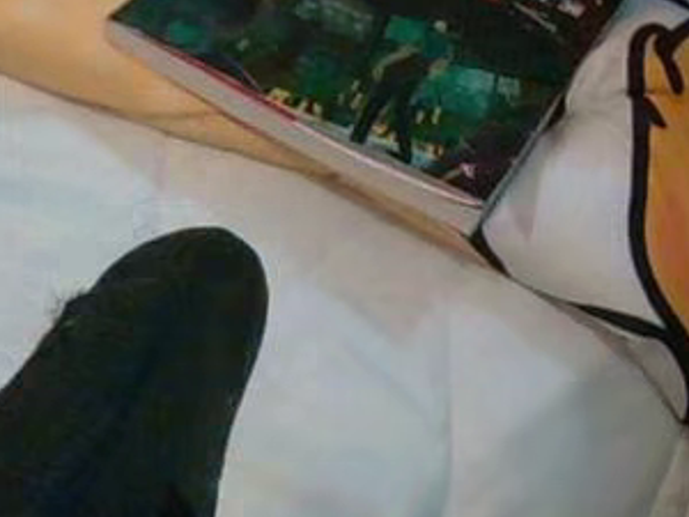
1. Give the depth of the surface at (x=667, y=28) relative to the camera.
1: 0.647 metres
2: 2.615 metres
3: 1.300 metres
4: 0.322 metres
4
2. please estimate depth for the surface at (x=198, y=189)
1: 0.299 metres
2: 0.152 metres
1
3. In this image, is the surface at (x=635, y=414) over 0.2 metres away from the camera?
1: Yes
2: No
1
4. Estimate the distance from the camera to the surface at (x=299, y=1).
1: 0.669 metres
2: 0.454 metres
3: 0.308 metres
3
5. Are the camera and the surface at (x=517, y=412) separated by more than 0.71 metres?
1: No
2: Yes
1
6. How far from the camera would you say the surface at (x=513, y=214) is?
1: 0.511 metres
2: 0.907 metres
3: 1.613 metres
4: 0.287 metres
4
